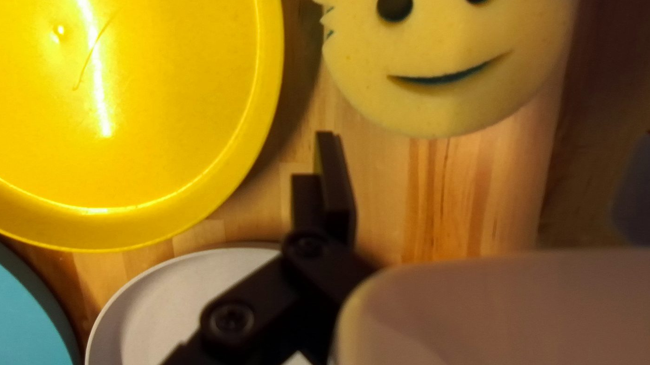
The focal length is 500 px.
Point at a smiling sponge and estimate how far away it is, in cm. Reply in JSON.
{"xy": [445, 2], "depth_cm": 19.7}
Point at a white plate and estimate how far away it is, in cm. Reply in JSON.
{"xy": [147, 320], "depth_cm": 33.5}
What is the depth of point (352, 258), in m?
0.10
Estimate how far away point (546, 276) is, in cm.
7.5
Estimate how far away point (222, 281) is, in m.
0.31
